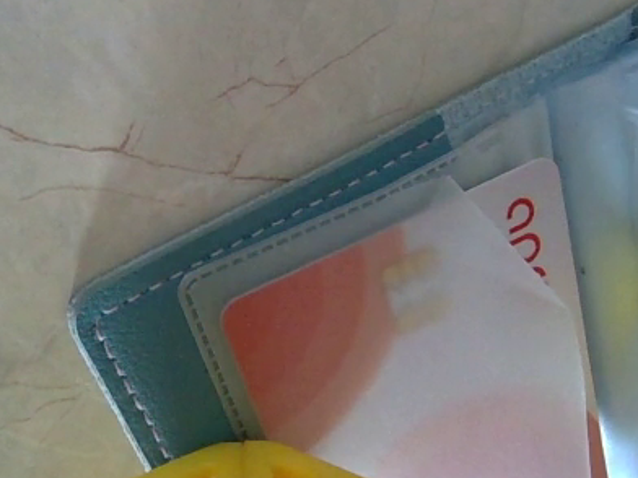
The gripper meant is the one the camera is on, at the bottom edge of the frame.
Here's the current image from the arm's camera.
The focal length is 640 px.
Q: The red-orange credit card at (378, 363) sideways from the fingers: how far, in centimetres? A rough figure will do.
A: That's 2 centimetres right.
